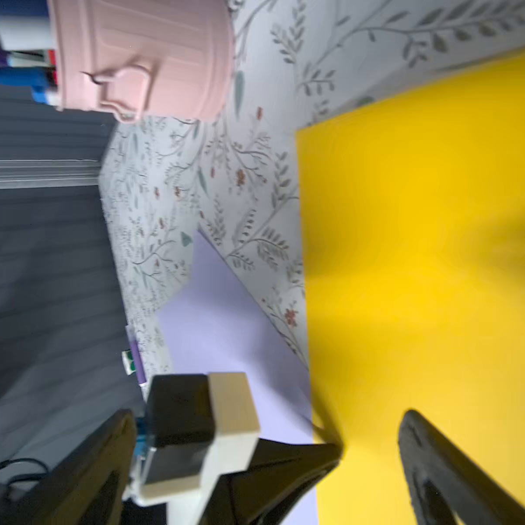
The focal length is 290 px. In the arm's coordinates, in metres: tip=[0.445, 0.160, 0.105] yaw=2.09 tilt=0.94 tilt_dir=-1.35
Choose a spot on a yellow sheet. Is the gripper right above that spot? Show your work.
Yellow sheet: pixel (502, 197)
Spot straight below the gripper: (414, 340)
Offset right in the image ≈ 0.027 m
Offset up in the image ≈ 0.067 m
Image right, in the arm's axes = (cos(yaw), sin(yaw)) = (cos(2.09), sin(2.09)) = (-0.496, 0.868)
Image up, in the arm's axes = (-sin(yaw), cos(yaw)) = (-0.868, -0.496)
Move = offset right × image right + offset up × image up = 0.027 × (-0.496, 0.868) + 0.067 × (-0.868, -0.496) = (-0.072, -0.010) m
Goal = tip + move = (0.445, 0.160) + (-0.072, -0.010) = (0.373, 0.150) m
Distance to move = √((-0.072)² + (-0.010)²) = 0.073 m
Lined up (within 0.02 m)? 0.073 ≥ 0.02, so no
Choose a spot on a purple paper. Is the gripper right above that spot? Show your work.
Purple paper: pixel (217, 329)
Spot straight below the gripper: (414, 340)
Offset right in the image ≈ -0.215 m
Offset up in the image ≈ -0.076 m (measured parallel to the ground, though from here the point appears above the landing spot)
Image right, in the arm's axes = (cos(yaw), sin(yaw)) = (cos(2.09), sin(2.09)) = (-0.496, 0.868)
Image up, in the arm's axes = (-sin(yaw), cos(yaw)) = (-0.868, -0.496)
Move = offset right × image right + offset up × image up = -0.215 × (-0.496, 0.868) + (-0.076) × (-0.868, -0.496) = (0.173, -0.149) m
Goal = tip + move = (0.445, 0.160) + (0.173, -0.149) = (0.618, 0.011) m
Distance to move = √(0.173² + (-0.149)²) = 0.228 m
Lined up (within 0.02 m)? 0.228 ≥ 0.02, so no
